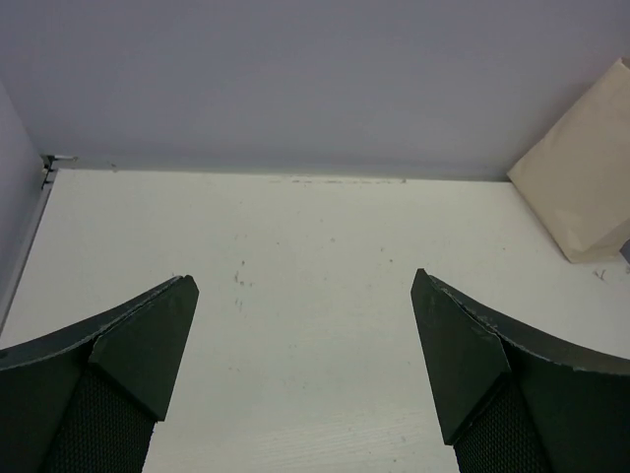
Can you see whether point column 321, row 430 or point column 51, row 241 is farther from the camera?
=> Point column 51, row 241.
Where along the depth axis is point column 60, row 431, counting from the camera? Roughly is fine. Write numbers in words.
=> Three inches.
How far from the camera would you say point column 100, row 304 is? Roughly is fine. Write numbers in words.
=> Twenty-one inches.
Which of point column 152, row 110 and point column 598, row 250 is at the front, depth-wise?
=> Point column 152, row 110.
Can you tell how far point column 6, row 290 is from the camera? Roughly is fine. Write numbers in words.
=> Twenty-one inches.
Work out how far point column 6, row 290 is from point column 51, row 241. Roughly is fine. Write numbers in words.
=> Three inches.
